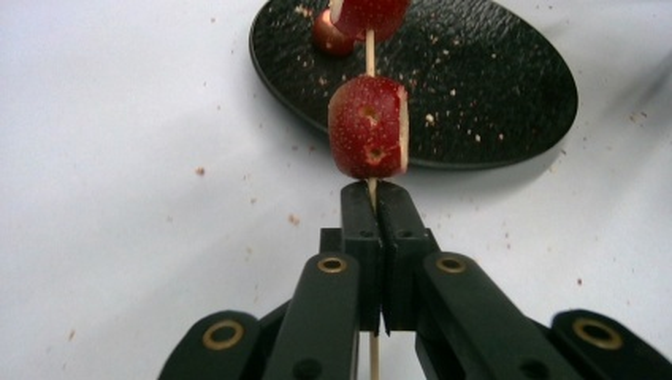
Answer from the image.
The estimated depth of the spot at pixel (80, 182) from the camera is 16.2 centimeters.
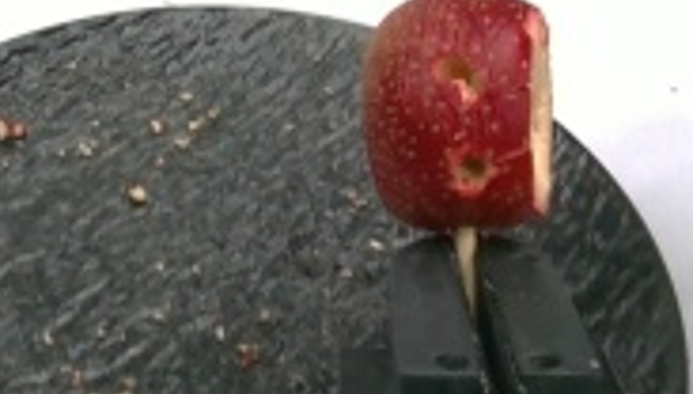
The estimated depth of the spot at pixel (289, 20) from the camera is 27.2 centimeters.
